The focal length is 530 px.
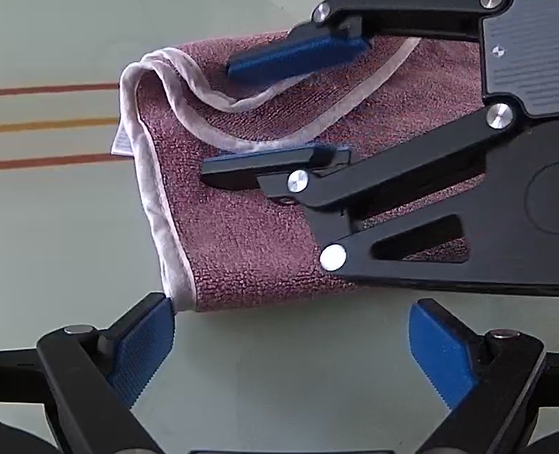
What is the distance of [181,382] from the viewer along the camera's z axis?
141mm

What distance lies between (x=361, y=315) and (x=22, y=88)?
0.146 metres

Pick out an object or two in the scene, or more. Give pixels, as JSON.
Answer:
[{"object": "folded pink towel", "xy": [245, 204]}]

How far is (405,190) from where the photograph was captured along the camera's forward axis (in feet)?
0.449

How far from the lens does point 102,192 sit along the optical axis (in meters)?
0.164

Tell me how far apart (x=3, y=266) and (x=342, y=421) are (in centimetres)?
10.9

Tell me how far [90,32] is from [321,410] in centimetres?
17.3

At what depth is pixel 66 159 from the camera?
6.54 inches

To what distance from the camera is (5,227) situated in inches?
5.76

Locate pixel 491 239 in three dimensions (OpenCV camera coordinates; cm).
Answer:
(5.1, 0.3, 12.0)

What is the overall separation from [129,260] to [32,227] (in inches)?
1.27

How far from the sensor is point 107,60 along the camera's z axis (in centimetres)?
19.7

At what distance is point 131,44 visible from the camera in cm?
20.6

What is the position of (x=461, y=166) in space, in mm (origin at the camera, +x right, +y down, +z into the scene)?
(48, -15, 133)

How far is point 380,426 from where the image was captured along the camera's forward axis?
0.151 m
